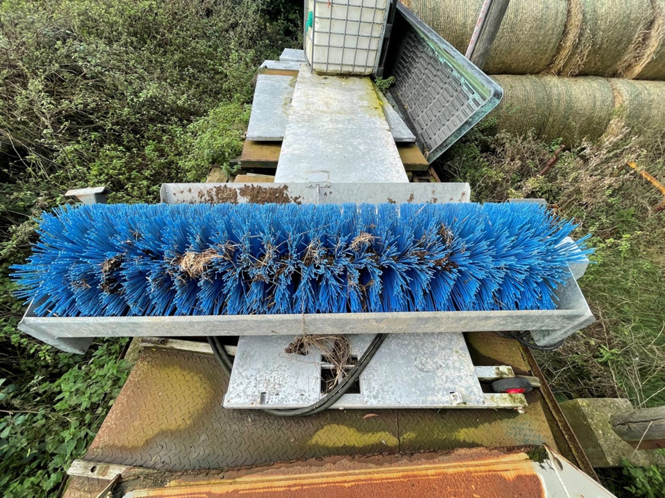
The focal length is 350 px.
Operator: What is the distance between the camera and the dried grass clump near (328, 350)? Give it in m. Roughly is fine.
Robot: I'd say 1.36 meters.
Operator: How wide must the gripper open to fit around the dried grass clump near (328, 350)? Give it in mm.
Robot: 224 millimeters wide.
